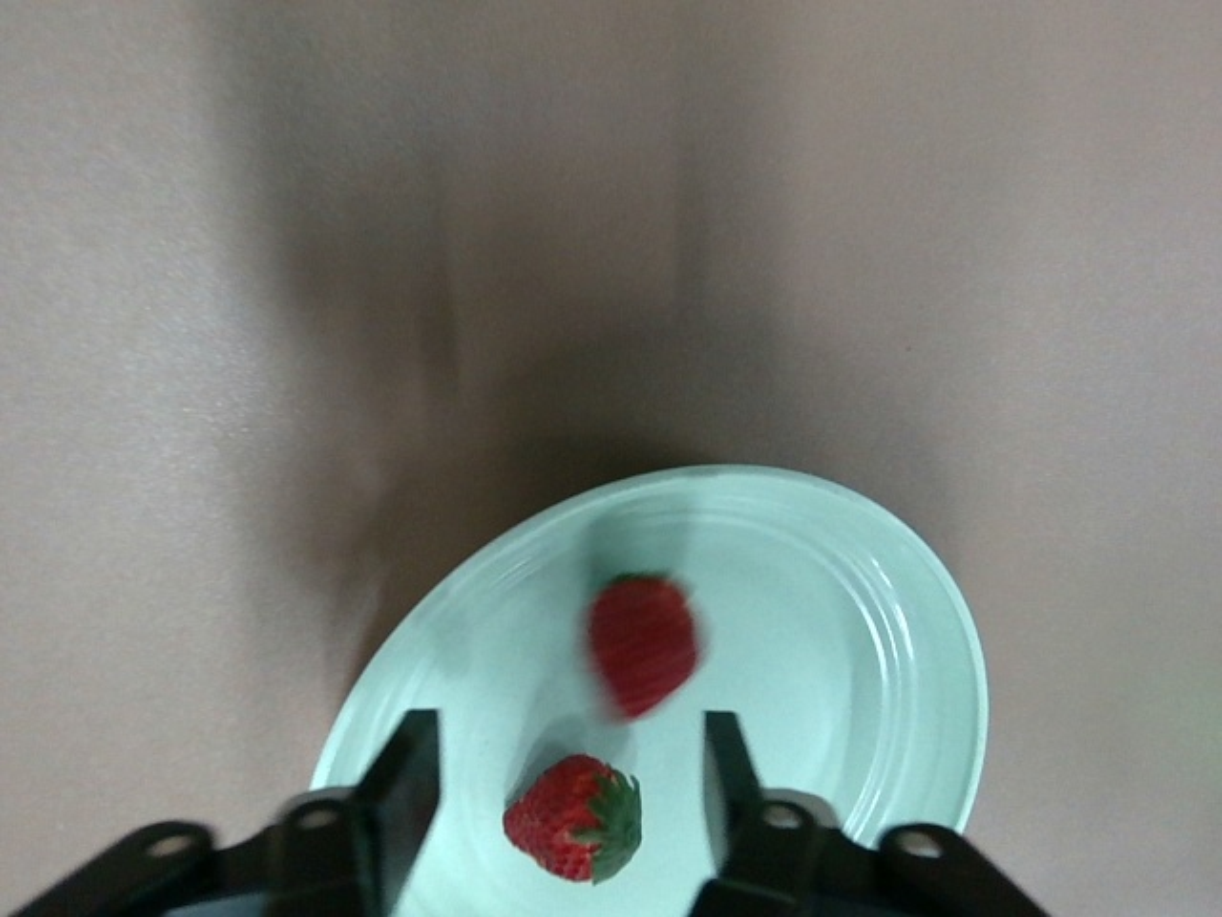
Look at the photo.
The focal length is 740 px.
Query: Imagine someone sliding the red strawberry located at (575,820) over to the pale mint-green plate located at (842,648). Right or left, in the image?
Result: Right
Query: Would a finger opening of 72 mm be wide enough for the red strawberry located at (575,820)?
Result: Yes
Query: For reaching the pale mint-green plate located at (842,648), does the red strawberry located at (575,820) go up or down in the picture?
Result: Up
